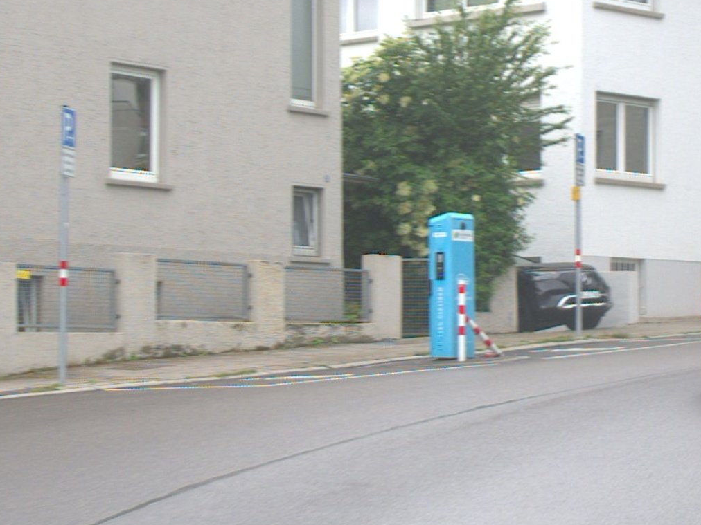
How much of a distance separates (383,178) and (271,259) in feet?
11.3

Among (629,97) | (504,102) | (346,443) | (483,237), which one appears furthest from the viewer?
(629,97)

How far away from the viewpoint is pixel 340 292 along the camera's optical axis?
114ft

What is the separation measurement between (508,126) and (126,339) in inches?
357

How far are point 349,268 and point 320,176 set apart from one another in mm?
1393

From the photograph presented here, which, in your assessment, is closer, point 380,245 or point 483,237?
point 483,237

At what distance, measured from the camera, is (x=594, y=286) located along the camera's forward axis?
34.8 metres

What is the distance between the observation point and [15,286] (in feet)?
90.2

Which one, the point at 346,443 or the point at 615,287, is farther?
the point at 615,287

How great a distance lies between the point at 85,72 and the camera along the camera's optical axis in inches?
1192

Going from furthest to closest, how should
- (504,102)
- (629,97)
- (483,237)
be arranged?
1. (629,97)
2. (504,102)
3. (483,237)

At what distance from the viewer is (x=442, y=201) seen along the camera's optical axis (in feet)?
118

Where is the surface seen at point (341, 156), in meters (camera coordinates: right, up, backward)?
(-0.14, 1.55, -34.91)

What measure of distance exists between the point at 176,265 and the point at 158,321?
0.84 metres

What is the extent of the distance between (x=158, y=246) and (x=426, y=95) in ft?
23.4

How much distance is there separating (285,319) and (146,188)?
2.68 metres

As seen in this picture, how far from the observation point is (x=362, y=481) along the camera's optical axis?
1365 centimetres

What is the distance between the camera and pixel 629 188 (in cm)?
4088

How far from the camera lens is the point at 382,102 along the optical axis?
37.7m

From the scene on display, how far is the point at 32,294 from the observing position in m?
27.7

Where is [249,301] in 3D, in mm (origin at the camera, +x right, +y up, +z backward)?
(-1397, -539, -32965)

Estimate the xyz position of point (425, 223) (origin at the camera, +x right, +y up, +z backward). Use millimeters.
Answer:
(1133, 584, -35724)
